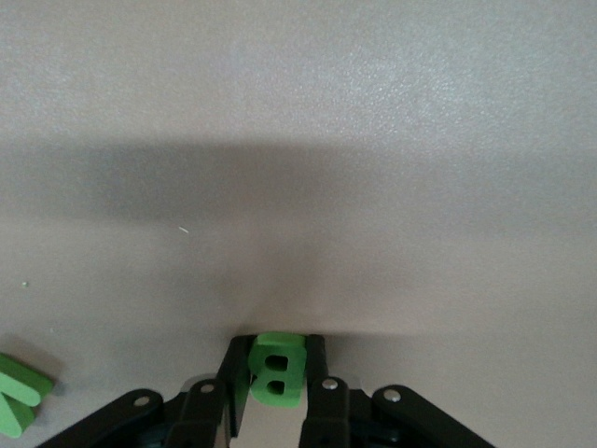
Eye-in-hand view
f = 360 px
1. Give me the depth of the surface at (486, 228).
0.139 m
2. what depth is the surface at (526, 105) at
0.128 m
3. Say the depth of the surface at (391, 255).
0.142 m
